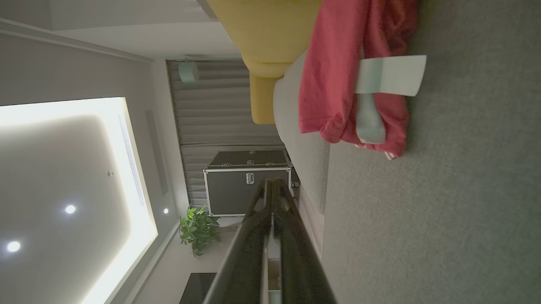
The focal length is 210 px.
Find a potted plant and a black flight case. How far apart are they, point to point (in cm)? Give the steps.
Potted plant: at (198, 230), depth ≈ 336.6 cm
Black flight case: at (247, 182), depth ≈ 283.2 cm
Difference in the image plane ≈ 118.4 cm
Depth difference = 336.6 - 283.2 = 53.4 cm
Total distance = √(difference in the image plane² + depth difference²) = √(118.4² + 53.4²) = 129.9 cm
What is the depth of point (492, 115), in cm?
10.5
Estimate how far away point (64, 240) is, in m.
1.982
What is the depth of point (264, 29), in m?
0.661
